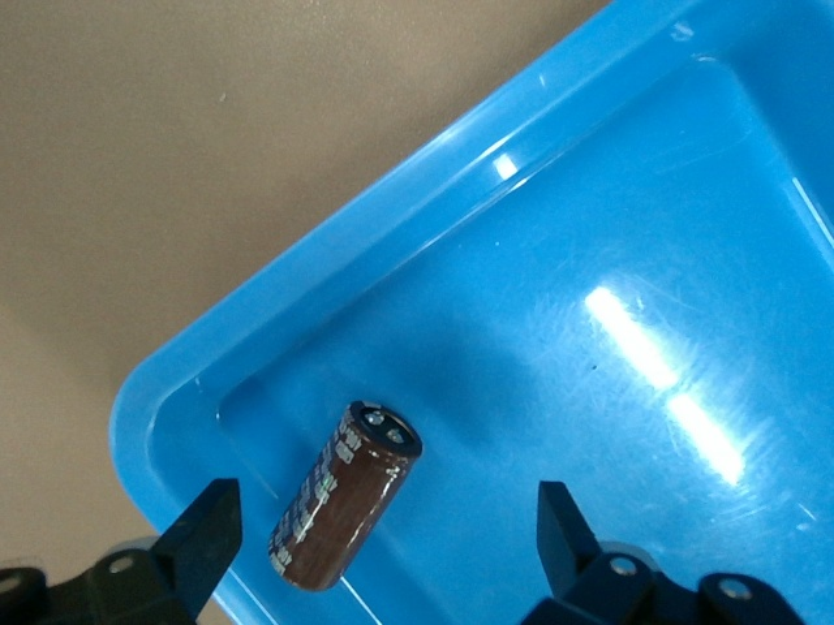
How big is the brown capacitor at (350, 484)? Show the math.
True size ~ 6.6 cm
Endpoints: (292, 583), (394, 412)
Apparent size = sqrt((394 - 292)**2 + (583 - 412)**2) = 199 px
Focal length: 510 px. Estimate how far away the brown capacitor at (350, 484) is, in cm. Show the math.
Distance from the camera = focal length * true size / apparent size = 510 * 6.6 / 199 = 16.9 cm
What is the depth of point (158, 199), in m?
0.179
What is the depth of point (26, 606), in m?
0.096
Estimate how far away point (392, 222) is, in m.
0.144
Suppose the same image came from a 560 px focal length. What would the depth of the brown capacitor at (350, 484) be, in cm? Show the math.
Distance from the camera = focal length * true size / apparent size = 560 * 6.6 / 199 = 18.6 cm
